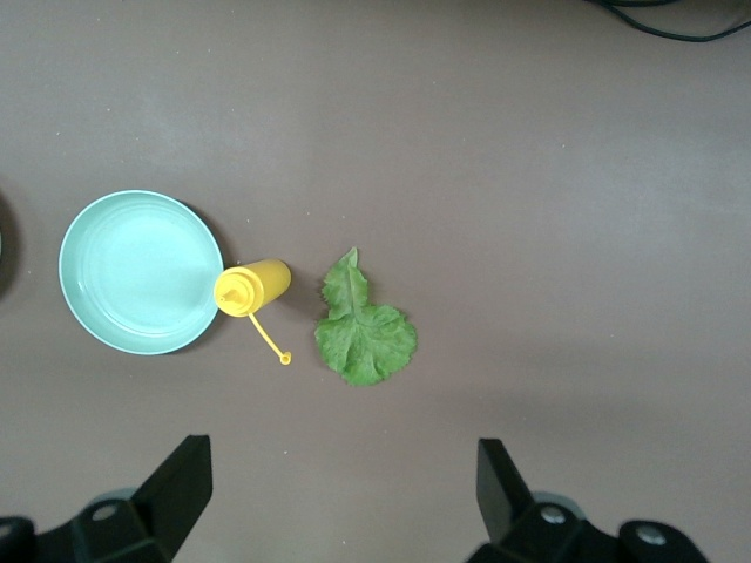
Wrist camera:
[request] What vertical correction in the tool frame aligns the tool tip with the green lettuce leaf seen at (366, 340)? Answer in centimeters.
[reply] The up/down move of the end effector in its own frame that lines it up with the green lettuce leaf seen at (366, 340) is 5.7 cm down.
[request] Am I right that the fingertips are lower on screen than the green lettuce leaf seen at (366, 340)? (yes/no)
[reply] Yes.
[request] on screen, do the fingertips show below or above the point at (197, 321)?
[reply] In the image, the fingertips are below the point at (197, 321).
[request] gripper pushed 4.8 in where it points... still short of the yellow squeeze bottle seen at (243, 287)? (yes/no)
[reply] yes
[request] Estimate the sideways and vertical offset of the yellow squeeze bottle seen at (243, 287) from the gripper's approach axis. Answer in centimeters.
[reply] Move 11.0 cm to the left and 2.6 cm up.
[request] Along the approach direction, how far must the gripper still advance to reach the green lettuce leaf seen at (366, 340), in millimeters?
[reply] Something like 394 mm.
